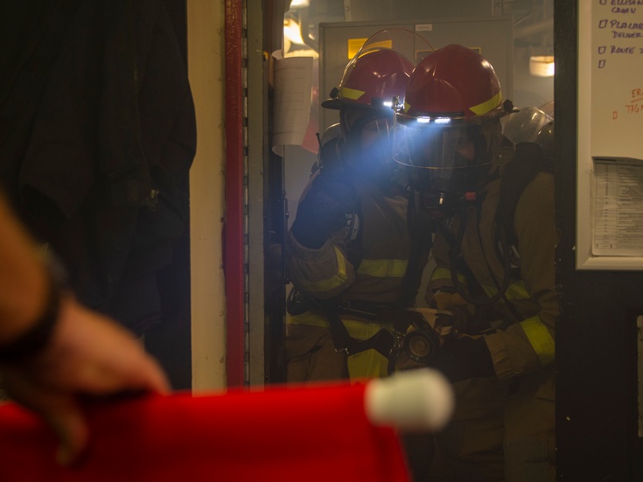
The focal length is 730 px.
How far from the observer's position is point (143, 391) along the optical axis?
586mm

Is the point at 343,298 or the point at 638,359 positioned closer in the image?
the point at 638,359

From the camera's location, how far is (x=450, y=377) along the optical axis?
12.2ft

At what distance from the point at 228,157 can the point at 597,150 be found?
1164 mm

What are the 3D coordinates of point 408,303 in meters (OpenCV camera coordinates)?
(0.47, 0.34, 3.97)

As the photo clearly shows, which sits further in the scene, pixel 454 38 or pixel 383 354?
pixel 454 38

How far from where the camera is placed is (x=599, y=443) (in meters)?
2.16

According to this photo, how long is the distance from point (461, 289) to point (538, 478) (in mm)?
1010

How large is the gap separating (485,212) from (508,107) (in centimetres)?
54

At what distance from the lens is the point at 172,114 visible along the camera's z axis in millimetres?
1949

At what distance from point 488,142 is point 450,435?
5.07 ft

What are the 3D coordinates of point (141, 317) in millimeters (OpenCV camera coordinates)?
(-494, 209, 1970)

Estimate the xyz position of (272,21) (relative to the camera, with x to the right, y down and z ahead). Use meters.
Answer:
(-0.20, -0.88, 2.95)

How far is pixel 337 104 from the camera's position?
409 cm

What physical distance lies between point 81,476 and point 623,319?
189 centimetres

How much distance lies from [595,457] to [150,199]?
1.47 m

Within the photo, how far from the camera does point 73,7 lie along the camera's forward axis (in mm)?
1828

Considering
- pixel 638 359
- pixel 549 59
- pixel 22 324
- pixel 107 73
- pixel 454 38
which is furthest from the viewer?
pixel 549 59

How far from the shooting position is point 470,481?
412 centimetres

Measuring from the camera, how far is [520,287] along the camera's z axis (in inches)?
146

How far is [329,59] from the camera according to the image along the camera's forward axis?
507 cm

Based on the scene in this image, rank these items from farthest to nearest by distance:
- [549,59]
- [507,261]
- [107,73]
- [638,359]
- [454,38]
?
[549,59]
[454,38]
[507,261]
[638,359]
[107,73]

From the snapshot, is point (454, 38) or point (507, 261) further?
point (454, 38)
